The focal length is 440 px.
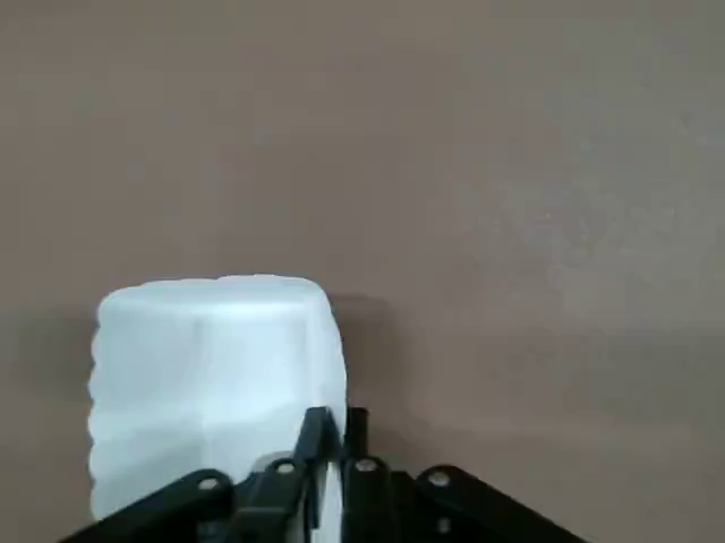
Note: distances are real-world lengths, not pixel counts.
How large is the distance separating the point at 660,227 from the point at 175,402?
19.7 centimetres

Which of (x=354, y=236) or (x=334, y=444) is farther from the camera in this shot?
(x=354, y=236)

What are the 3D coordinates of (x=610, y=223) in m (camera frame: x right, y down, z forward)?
(0.097, -0.020, 0.171)

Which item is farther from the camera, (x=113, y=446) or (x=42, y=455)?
(x=42, y=455)

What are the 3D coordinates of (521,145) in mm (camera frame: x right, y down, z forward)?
(63, -51, 174)

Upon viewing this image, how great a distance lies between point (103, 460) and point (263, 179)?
0.410 ft

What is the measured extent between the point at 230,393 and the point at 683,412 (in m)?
0.172

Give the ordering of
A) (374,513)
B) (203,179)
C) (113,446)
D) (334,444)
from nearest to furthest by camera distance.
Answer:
(374,513) < (334,444) < (113,446) < (203,179)

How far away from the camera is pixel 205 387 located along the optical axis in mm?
160

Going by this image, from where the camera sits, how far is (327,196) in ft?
0.590

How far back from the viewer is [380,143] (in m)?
0.179

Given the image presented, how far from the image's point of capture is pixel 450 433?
17.4cm

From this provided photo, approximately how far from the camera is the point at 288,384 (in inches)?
6.19

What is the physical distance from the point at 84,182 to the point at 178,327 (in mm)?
84

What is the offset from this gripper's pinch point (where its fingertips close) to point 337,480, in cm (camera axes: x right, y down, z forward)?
(0.0, 1.0, -1.9)

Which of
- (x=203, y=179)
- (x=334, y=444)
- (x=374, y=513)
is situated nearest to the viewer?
(x=374, y=513)

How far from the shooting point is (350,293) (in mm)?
178

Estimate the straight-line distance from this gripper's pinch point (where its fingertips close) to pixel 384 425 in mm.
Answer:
28

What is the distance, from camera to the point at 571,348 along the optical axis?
0.562ft

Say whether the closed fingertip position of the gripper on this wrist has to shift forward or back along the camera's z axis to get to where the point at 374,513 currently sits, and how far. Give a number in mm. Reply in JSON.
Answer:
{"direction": "back", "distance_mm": 72}

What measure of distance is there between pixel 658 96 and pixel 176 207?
7.87 inches

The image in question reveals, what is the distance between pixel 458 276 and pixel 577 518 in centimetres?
10.5

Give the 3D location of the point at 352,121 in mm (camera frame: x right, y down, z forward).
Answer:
(-5, -62, 180)

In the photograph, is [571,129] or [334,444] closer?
[334,444]

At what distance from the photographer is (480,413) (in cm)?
17.3

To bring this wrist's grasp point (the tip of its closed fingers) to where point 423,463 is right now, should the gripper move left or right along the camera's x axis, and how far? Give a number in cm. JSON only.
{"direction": "right", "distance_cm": 3.2}

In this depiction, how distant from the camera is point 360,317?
0.178 m
